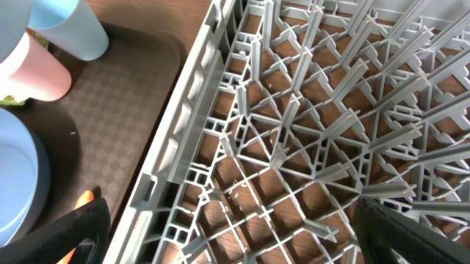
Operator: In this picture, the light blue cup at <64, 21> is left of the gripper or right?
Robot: left
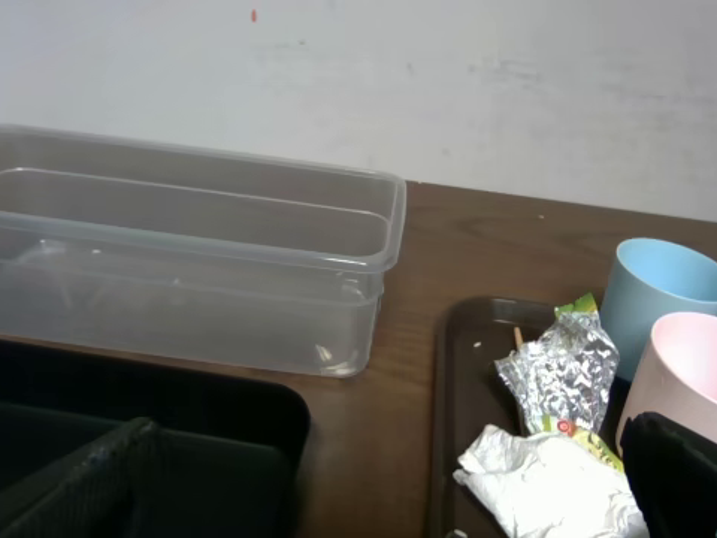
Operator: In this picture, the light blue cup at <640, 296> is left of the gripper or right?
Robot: right
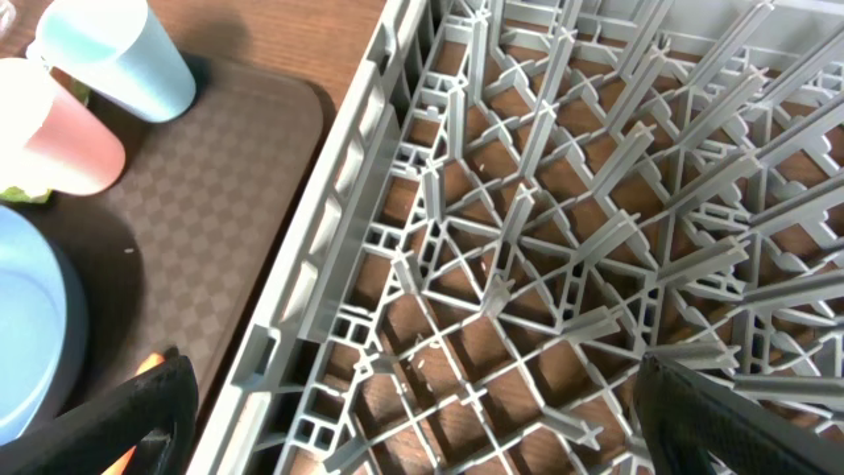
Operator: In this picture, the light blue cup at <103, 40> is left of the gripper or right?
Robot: left
